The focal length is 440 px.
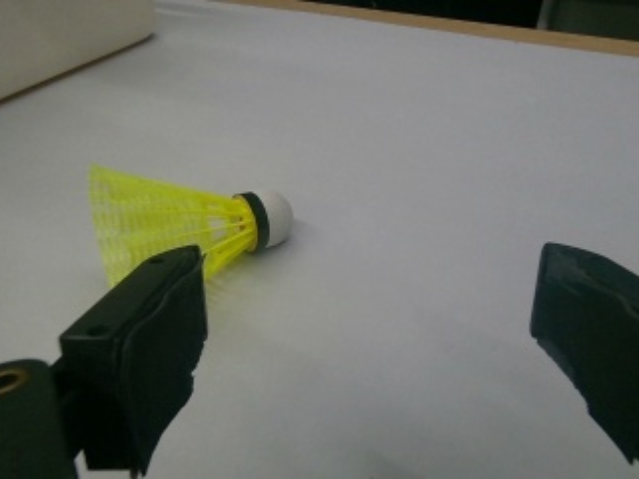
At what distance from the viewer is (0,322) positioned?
184 millimetres

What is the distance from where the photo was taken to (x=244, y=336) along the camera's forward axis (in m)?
0.17

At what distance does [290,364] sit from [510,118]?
0.732 ft

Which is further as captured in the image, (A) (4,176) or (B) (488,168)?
(A) (4,176)

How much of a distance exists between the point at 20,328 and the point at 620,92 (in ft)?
1.27

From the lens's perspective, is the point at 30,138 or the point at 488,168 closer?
the point at 488,168

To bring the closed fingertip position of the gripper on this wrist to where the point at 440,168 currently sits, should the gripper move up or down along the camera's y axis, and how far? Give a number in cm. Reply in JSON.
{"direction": "up", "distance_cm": 4.7}

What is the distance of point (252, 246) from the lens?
19.3 centimetres

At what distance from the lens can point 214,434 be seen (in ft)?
0.47

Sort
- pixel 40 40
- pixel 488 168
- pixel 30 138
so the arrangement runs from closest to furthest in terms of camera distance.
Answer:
1. pixel 488 168
2. pixel 30 138
3. pixel 40 40

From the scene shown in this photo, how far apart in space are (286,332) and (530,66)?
30.5 centimetres

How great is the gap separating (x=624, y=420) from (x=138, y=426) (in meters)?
0.08

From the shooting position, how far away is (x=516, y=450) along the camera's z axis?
135 millimetres

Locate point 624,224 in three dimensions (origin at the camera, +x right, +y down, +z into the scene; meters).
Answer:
(0.148, -0.007, 0.205)

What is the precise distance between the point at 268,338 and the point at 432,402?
6.5 centimetres

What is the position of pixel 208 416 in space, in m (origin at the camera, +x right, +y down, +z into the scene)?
(-0.038, 0.060, 0.149)

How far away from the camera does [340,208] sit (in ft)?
0.74

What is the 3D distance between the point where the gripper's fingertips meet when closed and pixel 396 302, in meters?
0.07

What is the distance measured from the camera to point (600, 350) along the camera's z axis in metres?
0.07

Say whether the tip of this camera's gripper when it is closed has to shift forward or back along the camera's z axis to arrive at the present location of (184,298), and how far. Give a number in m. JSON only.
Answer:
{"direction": "back", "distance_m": 0.028}

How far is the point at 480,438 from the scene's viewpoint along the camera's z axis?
13.8 cm

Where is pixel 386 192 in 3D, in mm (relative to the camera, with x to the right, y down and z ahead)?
(36, -25, 233)

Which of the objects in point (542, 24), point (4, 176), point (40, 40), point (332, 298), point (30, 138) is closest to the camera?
point (332, 298)

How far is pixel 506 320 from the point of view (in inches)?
6.68

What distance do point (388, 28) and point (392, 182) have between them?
0.25 meters

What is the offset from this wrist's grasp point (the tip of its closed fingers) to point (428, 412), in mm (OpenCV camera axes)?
(24, 52, 33)

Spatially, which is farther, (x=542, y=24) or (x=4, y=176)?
(x=542, y=24)
